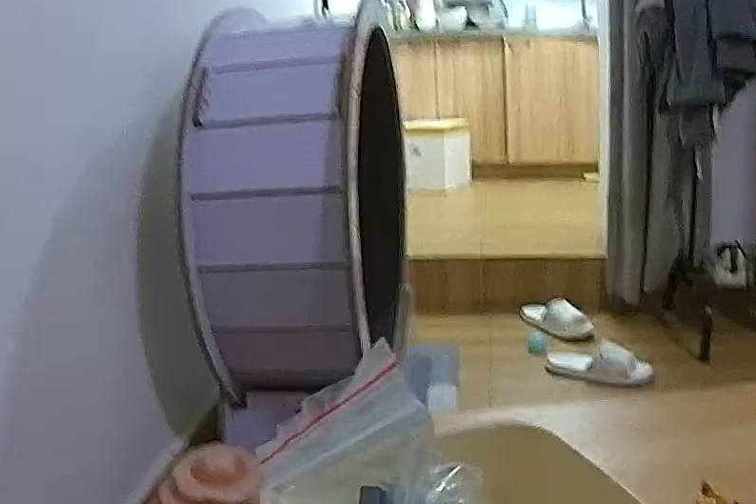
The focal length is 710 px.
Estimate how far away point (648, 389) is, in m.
1.604
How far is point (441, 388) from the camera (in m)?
1.682
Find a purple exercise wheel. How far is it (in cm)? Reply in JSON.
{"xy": [291, 151], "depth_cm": 102.3}
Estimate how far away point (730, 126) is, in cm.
187.8
